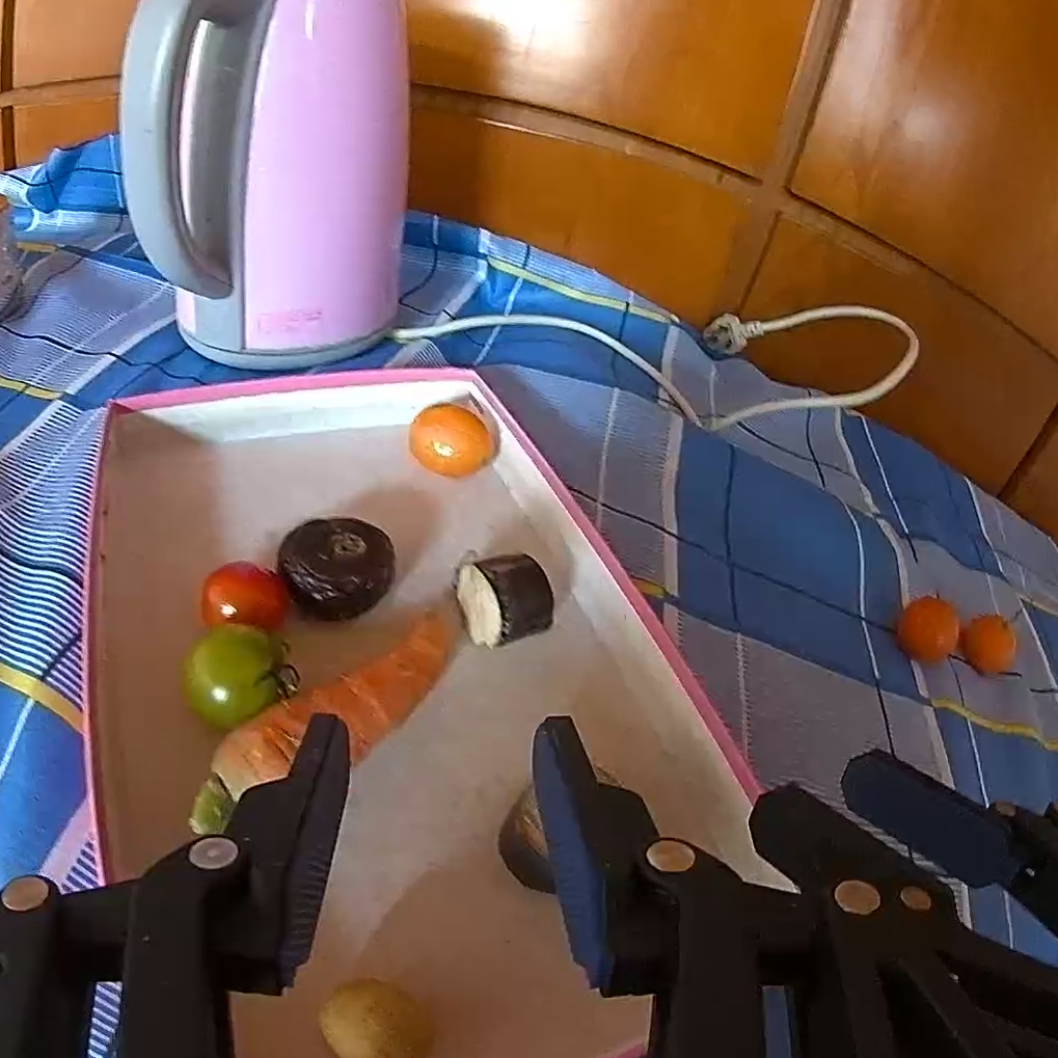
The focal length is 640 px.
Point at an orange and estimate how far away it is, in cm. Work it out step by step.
Pixel: (452, 443)
Edge pixels: (409, 440), (491, 440)
Size in the image = 491 − 409 = 82 px
Actual size ≈ 3.7 cm
Depth = focal length × actual size ÷ size in the image = 640 × 3.7 ÷ 82 = 28.9 cm
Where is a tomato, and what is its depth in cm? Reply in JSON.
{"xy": [238, 593], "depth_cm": 20.4}
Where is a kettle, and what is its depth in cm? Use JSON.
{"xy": [267, 58], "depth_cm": 21.9}
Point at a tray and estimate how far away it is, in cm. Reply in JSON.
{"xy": [204, 476], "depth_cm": 27.1}
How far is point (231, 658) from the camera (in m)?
0.178
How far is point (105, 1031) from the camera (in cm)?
12.1
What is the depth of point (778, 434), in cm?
41.3
